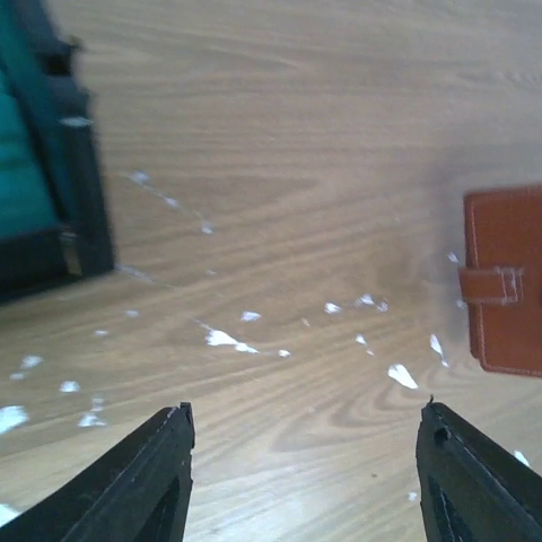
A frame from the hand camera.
(1) What is the lateral distance, with direction, from the gripper tips to the reddish-brown card holder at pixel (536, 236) in metres? A rough figure will do. Leave out the unit. Positive means right.
Solution: 0.12
(2) What's the along-axis gap between the gripper tips and the reddish-brown card holder in metres? A rough figure will do. Leave out the unit.
Solution: 0.15
